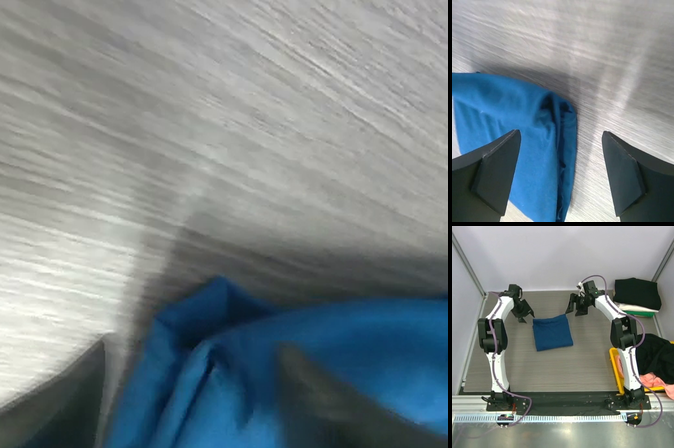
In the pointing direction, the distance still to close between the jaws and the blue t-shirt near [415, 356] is 2.4 cm.
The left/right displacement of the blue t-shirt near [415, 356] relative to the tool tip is 8.6 cm to the right.
